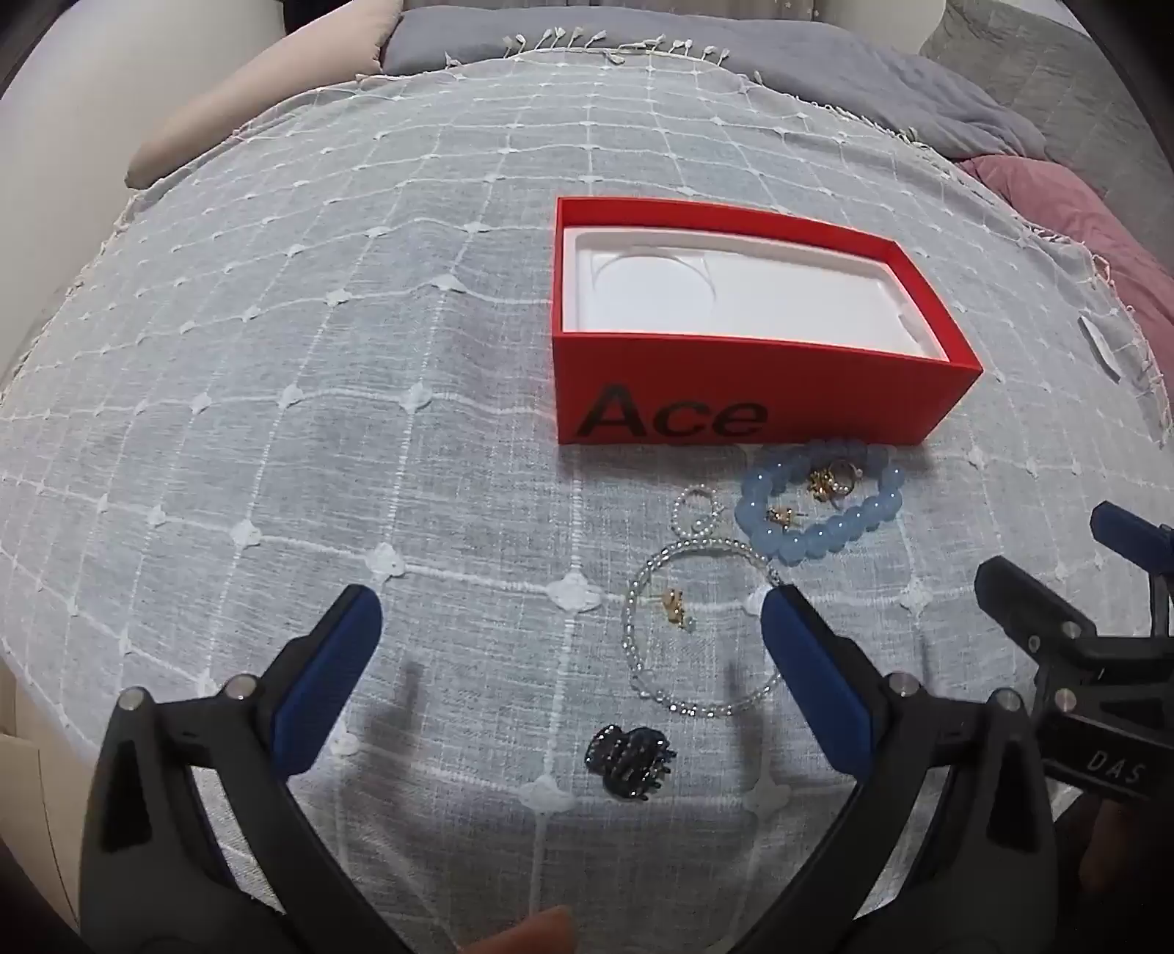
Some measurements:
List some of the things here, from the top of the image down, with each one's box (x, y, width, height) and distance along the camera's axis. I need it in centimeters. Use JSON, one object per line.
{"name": "red box", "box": [551, 197, 431, 248], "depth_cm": 14.5}
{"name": "blue bead bracelet", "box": [734, 440, 171, 126], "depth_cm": 16.9}
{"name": "gold earring", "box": [661, 589, 34, 44], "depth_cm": 14.6}
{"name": "black hair claw clip", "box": [585, 724, 92, 77], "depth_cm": 10.7}

